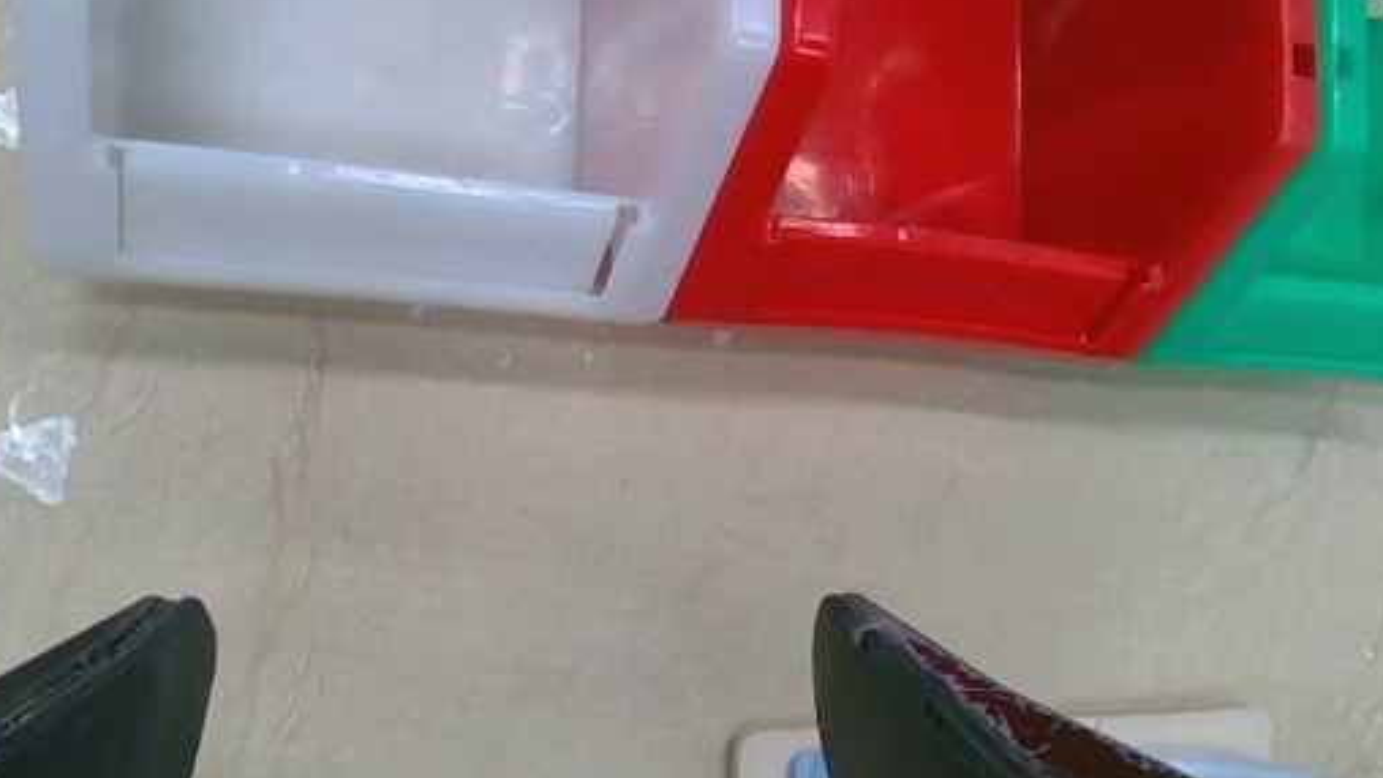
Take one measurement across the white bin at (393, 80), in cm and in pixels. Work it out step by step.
Real span ≈ 12.0 cm
Edge pixels: (20, 40), (777, 40)
Span in pixels = 777 - 20 = 757 px
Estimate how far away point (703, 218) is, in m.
0.222
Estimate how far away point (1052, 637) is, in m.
0.303
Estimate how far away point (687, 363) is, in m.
0.274
